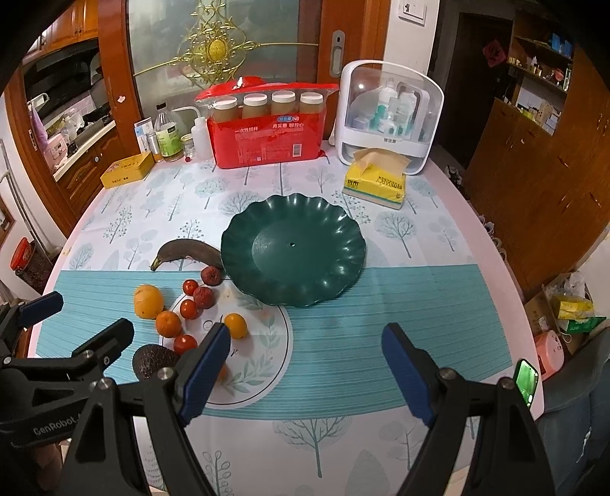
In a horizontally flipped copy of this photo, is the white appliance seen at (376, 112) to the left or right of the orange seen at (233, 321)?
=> left
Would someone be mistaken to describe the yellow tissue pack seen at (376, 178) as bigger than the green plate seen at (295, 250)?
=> yes
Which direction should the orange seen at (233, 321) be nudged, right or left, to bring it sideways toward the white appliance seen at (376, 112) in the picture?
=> right
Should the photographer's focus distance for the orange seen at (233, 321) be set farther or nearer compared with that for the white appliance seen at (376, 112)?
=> nearer
